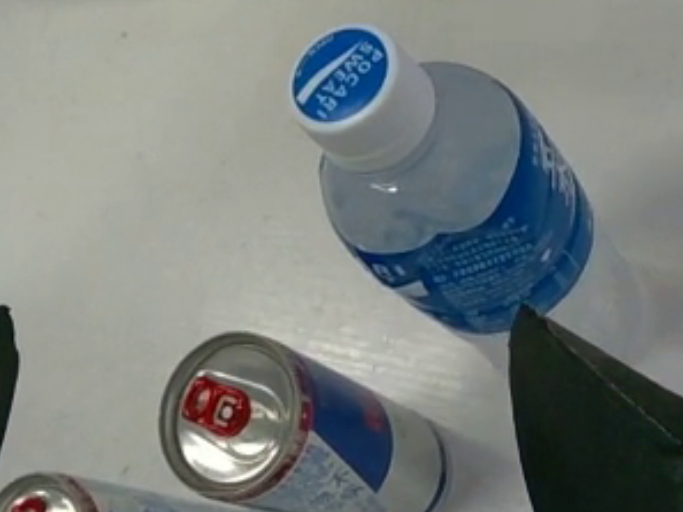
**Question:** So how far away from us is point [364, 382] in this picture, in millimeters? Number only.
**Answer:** 409

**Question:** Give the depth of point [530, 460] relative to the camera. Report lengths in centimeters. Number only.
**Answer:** 13.8

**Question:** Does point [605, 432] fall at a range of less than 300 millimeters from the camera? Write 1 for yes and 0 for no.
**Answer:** 1

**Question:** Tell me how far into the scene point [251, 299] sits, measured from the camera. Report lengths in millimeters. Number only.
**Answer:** 451

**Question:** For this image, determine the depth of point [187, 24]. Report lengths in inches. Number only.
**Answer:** 21.2

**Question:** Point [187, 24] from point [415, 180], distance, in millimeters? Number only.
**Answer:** 355

